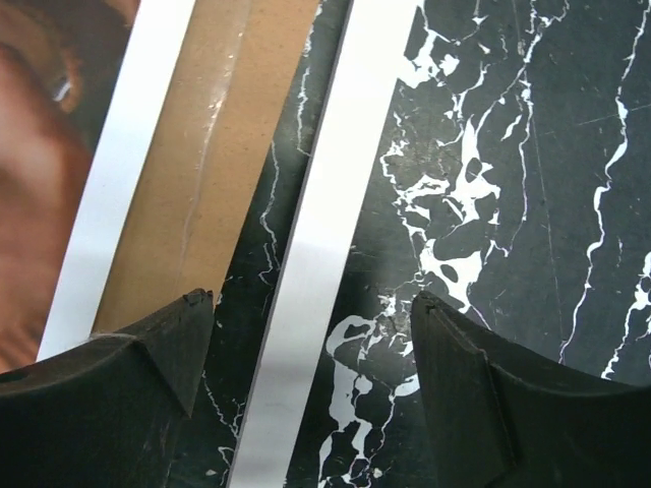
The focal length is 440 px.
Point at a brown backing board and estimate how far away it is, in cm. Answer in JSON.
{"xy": [204, 173], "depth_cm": 15.7}
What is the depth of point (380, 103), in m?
0.164
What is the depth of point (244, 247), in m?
0.168
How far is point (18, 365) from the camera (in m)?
0.159
